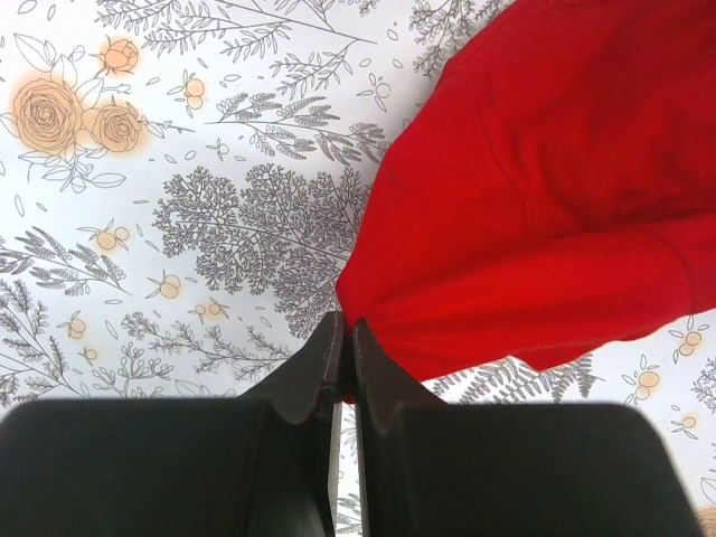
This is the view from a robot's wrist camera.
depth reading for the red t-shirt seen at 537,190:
0.257 metres
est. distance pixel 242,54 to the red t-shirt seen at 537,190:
0.186 metres
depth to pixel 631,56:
0.246 metres
